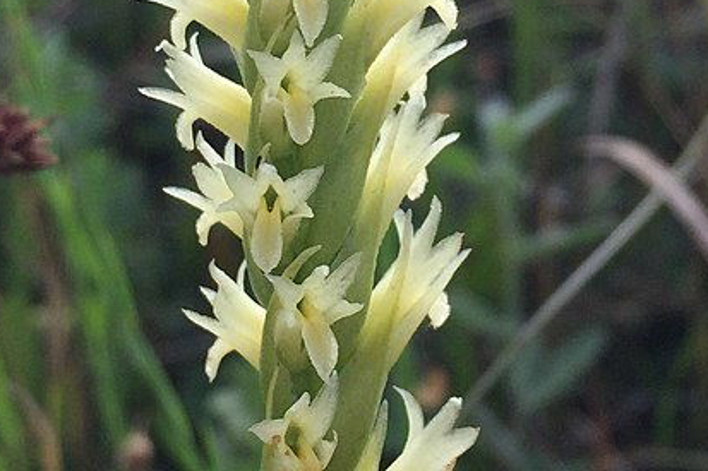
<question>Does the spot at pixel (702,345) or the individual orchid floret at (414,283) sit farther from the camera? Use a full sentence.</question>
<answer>Of the spot at pixel (702,345) and the individual orchid floret at (414,283), the one sitting further away is the spot at pixel (702,345).</answer>
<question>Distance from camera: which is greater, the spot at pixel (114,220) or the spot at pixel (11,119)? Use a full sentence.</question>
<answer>Seen from the camera, of the spot at pixel (114,220) and the spot at pixel (11,119) the further one is the spot at pixel (114,220).</answer>
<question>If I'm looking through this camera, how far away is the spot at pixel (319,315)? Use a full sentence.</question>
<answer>The camera sees the spot at pixel (319,315) at a depth of 15.7 centimetres.</answer>
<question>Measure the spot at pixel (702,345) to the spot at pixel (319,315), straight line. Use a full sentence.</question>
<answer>The segment joining the spot at pixel (702,345) and the spot at pixel (319,315) has a length of 11.2 centimetres.</answer>
